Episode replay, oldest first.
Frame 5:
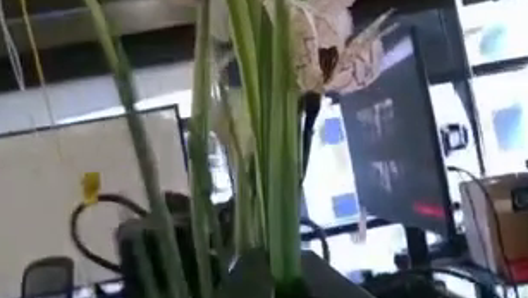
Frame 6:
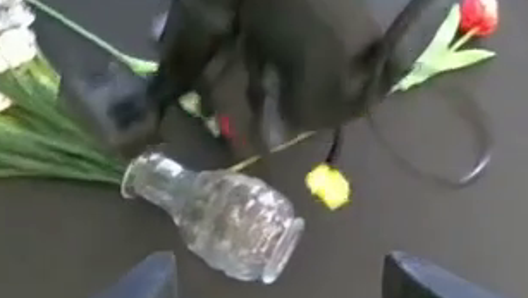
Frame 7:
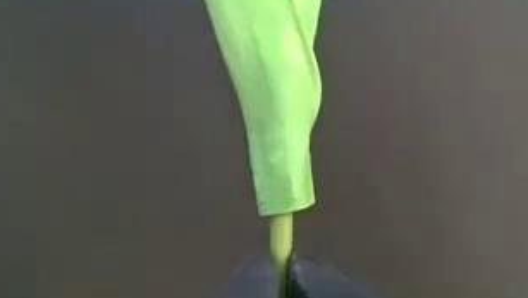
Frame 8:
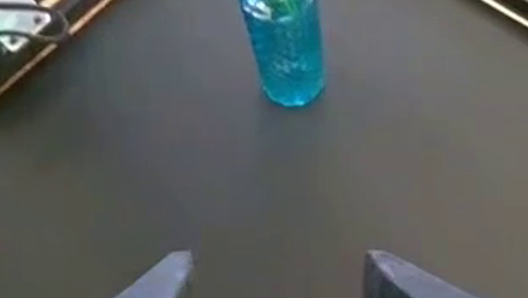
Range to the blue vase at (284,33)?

approx. 0.40 m

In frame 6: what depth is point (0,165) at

approx. 0.45 m

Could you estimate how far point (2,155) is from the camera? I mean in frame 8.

approx. 0.51 m

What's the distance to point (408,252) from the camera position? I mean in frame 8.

approx. 0.42 m

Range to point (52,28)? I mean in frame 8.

approx. 0.54 m

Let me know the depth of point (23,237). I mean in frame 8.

approx. 0.47 m

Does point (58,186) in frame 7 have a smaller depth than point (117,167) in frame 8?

yes

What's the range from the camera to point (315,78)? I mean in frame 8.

approx. 0.46 m

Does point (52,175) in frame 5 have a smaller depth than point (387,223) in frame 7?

no

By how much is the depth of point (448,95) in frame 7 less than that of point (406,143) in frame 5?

0.71 m

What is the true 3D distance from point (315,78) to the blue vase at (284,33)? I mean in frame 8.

approx. 0.07 m

